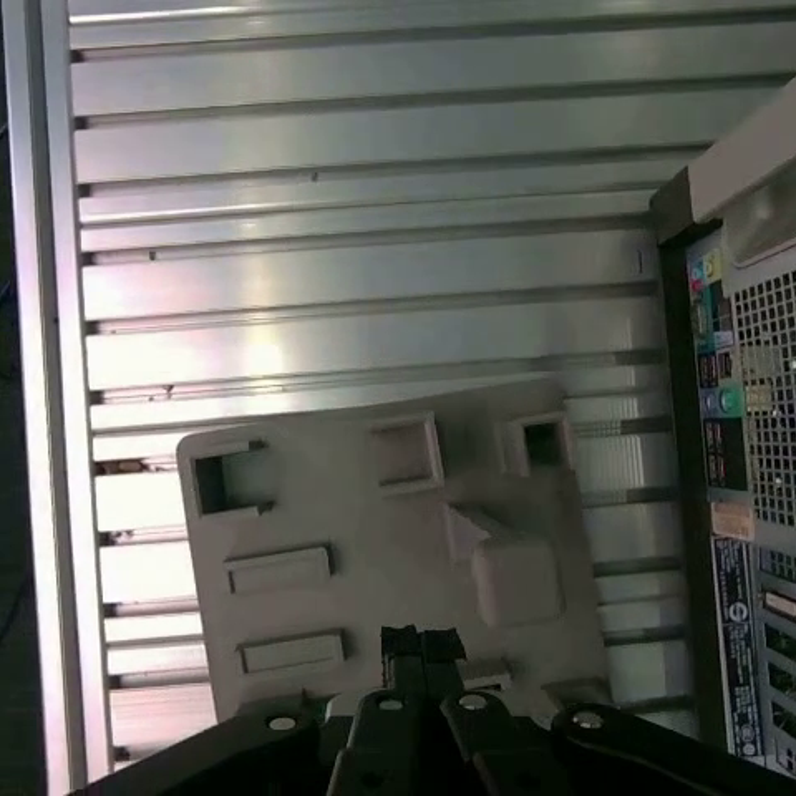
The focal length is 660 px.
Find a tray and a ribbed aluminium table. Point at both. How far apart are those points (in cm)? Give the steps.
Tray: pixel (349, 498), depth ≈ 36.0 cm
Ribbed aluminium table: pixel (349, 199), depth ≈ 37.5 cm
Difference across the image ≈ 16.8 cm
Depth difference = 37.5 − 36.0 = 1.5 cm
Distance = √(difference across the image² + depth difference²) = √(16.8² + 1.5²) = 16.9 cm
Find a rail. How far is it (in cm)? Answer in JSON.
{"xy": [43, 415], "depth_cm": 36.5}
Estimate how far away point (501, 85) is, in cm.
37.7
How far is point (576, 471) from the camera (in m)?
0.366
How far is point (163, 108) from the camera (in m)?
0.372
